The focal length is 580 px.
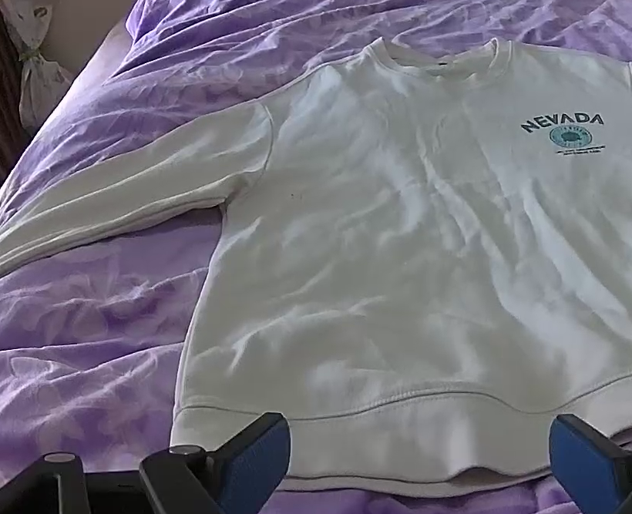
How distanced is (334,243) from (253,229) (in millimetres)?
68

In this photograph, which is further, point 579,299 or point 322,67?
point 322,67

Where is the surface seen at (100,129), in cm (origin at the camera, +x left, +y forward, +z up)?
(25.9, 63.6, 15.1)

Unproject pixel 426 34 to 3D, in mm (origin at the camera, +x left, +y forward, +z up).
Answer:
(-147, 763, 319)

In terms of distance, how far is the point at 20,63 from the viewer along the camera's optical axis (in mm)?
1807

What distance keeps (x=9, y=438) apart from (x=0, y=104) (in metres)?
1.715

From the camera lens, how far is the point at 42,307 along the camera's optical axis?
41.2 cm

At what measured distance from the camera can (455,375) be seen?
0.978ft

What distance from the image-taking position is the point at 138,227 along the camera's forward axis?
49.6 cm

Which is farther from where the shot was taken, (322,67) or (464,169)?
(322,67)

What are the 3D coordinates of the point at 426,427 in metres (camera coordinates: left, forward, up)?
(-0.053, 0.267, -0.083)

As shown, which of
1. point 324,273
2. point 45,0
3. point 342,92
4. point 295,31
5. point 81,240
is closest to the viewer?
point 324,273

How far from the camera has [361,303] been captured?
15.13 inches

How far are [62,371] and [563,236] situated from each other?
1.243 ft

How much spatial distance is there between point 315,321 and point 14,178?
48.9 centimetres

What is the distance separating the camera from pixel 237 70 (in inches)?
28.02

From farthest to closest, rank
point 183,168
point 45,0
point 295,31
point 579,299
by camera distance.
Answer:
point 45,0, point 295,31, point 183,168, point 579,299

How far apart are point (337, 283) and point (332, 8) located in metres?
0.624

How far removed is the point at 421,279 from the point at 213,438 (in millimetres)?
203

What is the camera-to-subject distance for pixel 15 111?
176.7 cm

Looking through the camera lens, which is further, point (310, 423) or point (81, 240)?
point (81, 240)

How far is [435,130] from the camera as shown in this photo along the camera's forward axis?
578 mm

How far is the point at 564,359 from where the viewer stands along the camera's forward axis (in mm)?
307
